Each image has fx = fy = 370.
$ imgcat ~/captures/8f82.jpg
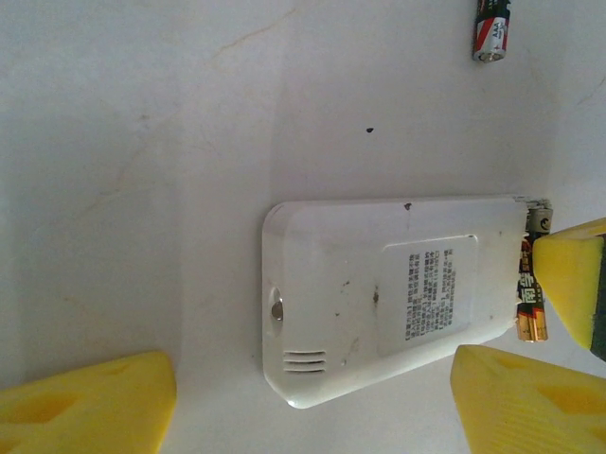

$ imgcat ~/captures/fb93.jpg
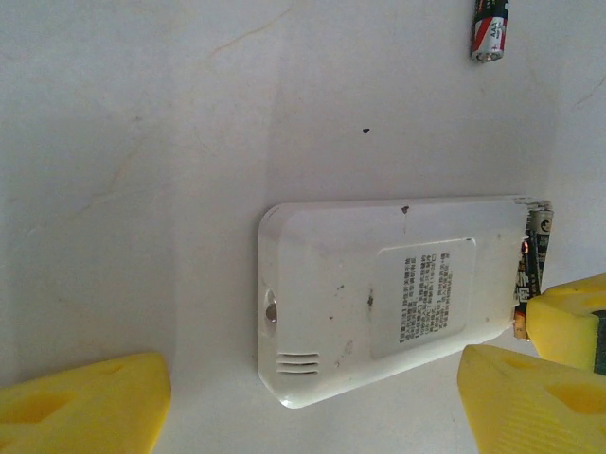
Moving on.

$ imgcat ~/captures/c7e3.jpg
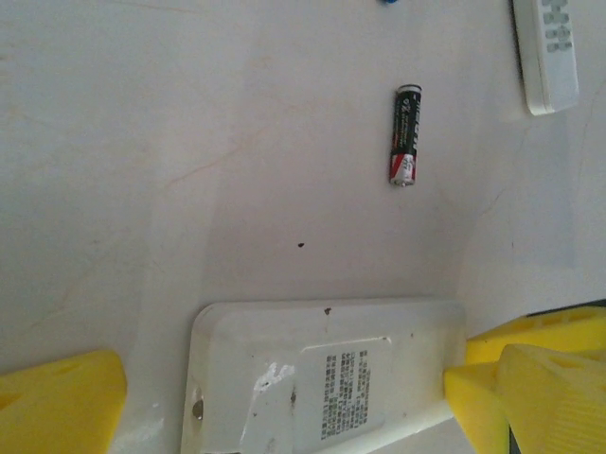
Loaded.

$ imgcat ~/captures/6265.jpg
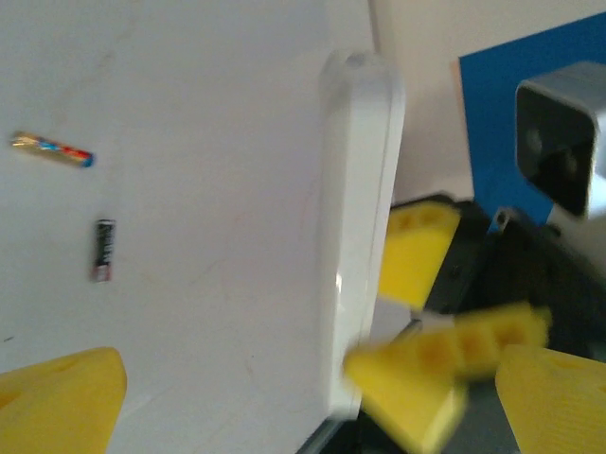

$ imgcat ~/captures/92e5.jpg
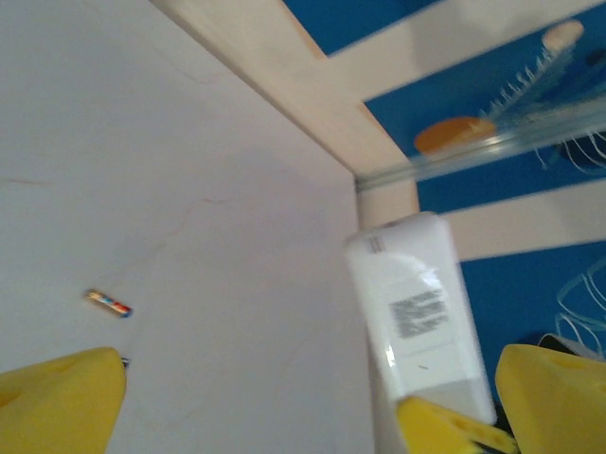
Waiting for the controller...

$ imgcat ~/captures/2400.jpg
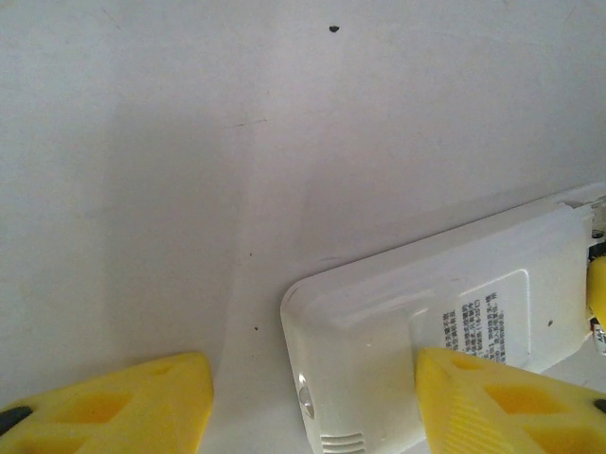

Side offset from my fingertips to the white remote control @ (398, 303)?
Relative to the jaws, the side-to-side position of the white remote control @ (398, 303) is 2.0 centimeters right.
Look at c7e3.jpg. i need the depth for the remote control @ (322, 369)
The camera sees the remote control @ (322, 369) at a depth of 11.5 centimeters.
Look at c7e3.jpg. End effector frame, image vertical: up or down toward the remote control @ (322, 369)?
To point straight at the remote control @ (322, 369), the robot's hand shifts in its camera picture down.
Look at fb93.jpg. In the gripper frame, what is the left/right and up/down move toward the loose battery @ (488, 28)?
To line the gripper up with the loose battery @ (488, 28), it should move 6.0 centimeters right and 7.8 centimeters up.
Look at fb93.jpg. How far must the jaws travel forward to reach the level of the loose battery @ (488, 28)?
Along the tool axis, the loose battery @ (488, 28) sits beyond the tool tip by 7.2 centimeters.
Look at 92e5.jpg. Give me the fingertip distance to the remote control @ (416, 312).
The Euclidean distance from the gripper fingertips to the remote control @ (416, 312) is 11.2 centimeters.
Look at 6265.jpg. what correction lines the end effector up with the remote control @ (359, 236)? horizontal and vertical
You point straight at the remote control @ (359, 236) after moving 1.3 centimeters right and 2.8 centimeters up.
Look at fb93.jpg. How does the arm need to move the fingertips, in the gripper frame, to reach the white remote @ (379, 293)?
In gripper coordinates, the offset from the fingertips to the white remote @ (379, 293) is 1.9 centimeters right, 1.2 centimeters up and 1.3 centimeters forward.
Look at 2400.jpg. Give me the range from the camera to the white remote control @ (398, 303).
From where the picture was taken, the white remote control @ (398, 303) is about 8.4 centimeters away.
